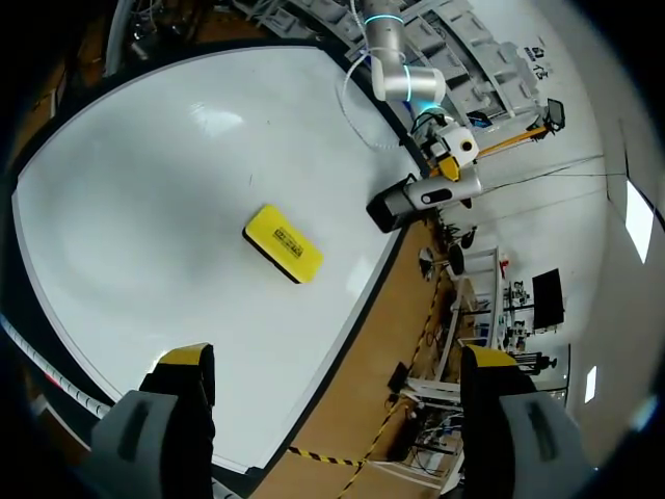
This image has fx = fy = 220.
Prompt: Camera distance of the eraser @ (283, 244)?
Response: roughly 10.6 in

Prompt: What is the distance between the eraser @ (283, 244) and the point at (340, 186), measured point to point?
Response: roughly 7.4 in

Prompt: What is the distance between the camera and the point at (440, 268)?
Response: roughly 96.2 in

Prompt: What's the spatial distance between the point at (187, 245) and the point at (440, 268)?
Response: roughly 104.1 in

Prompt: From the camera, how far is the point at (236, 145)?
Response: roughly 10.8 in

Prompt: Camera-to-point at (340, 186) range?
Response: roughly 15.7 in

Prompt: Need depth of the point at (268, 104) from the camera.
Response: roughly 12.7 in

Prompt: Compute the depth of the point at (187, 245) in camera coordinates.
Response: roughly 8.4 in

